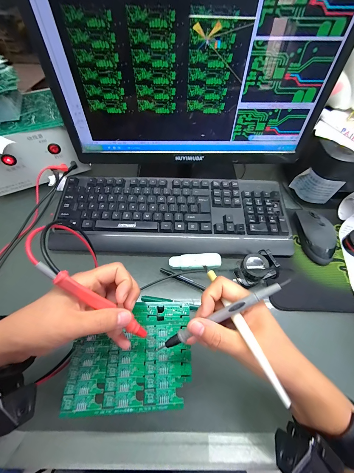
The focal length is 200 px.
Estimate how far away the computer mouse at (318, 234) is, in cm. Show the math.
Edges: (309, 210), (325, 265)
Actual size ≈ 10.5 cm
Size in the image = √((325 - 309)² + (265 - 210)²) = 57 px
Depth = focal length · actual size / size in the image = 200 · 10.5 / 57 = 36.8 cm
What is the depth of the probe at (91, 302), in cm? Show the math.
Edges: (37, 263), (147, 334)
Actual size ≈ 13.1 cm
Size in the image = √((147 - 37)² + (334 - 263)²) = 131 px
Depth = focal length · actual size / size in the image = 200 · 13.1 / 131 = 20.0 cm
